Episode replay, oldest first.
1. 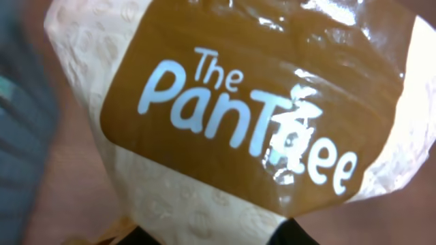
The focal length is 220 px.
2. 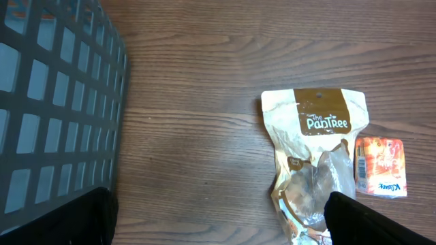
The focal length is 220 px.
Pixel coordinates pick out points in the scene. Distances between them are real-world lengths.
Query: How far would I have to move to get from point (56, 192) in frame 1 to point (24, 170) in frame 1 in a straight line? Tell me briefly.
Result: 6.2 cm
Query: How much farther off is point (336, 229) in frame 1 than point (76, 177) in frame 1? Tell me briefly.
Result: Roughly 12.1 cm farther from the camera.
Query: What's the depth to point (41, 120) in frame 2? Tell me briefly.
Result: 15.6 cm.
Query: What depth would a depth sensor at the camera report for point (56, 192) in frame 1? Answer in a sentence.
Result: I'd say 37.7 cm.
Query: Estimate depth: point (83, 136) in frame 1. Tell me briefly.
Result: Around 41.9 cm.
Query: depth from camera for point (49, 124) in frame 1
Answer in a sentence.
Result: It's 39.6 cm away.
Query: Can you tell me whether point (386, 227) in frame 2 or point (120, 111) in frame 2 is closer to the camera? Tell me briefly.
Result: Should be point (386, 227) in frame 2.
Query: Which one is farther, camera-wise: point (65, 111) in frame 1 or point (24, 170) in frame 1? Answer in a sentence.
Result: Point (65, 111) in frame 1 is farther.
